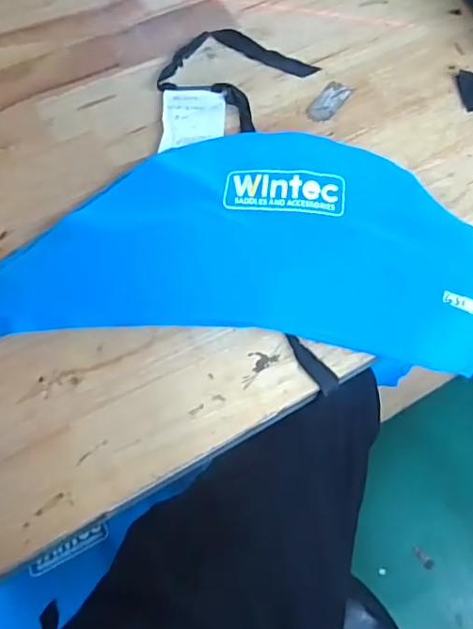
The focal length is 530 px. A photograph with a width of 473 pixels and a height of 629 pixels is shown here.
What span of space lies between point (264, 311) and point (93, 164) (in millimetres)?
267

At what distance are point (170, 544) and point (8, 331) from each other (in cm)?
24.9

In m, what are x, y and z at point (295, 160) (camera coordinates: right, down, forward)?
(0.065, -0.169, 0.552)

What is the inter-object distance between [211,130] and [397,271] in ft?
0.920

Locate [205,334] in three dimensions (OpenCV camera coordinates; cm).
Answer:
(-3.0, 1.8, 52.4)

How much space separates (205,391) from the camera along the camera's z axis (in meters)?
0.503

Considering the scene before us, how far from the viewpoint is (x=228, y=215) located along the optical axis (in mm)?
536

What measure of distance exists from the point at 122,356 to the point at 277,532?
23.5 cm

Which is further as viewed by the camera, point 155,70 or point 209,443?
point 155,70

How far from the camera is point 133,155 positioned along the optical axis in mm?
603

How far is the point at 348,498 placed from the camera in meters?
0.601

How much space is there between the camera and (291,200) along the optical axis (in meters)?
0.534

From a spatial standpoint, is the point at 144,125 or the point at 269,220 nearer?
the point at 269,220

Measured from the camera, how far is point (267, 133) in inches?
23.07

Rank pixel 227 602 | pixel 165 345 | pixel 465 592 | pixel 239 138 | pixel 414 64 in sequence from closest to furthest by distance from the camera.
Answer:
pixel 227 602 → pixel 165 345 → pixel 239 138 → pixel 414 64 → pixel 465 592

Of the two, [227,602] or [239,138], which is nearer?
[227,602]

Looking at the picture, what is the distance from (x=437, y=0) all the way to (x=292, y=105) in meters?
0.300

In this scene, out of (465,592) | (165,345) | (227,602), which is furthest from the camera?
(465,592)

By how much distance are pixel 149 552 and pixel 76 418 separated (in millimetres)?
140

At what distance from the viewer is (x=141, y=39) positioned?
0.687 meters

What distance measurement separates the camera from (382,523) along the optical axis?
1181 millimetres

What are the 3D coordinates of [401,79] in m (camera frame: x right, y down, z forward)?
(0.216, -0.308, 0.641)

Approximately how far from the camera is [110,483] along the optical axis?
0.481 metres
